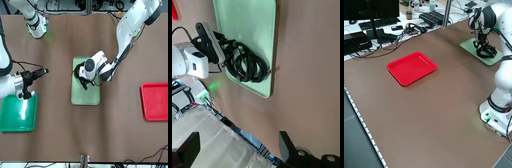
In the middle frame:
> The pale green tray located at [247, 24]: how far above or below the gripper axis, as the wrist camera sees it? Report lengths in cm. A rough figure will do. Count up as positive.
22
> How far is it, along the gripper's heading, from the fingertips to the pale green tray located at [247, 24]? Report lengths in cm. A rough figure will do.
32
